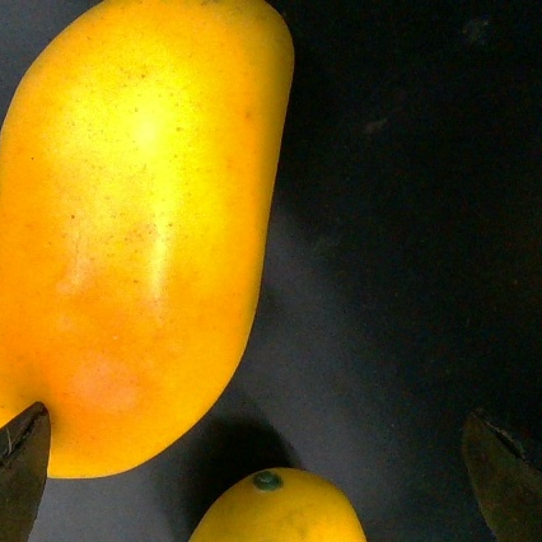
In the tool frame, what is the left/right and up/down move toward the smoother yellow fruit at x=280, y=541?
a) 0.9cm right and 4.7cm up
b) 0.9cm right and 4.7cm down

b

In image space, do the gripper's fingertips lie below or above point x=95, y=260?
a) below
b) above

a

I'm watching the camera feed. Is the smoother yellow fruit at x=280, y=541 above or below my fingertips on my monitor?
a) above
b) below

b

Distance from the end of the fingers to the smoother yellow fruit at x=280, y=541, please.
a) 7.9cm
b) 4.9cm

b

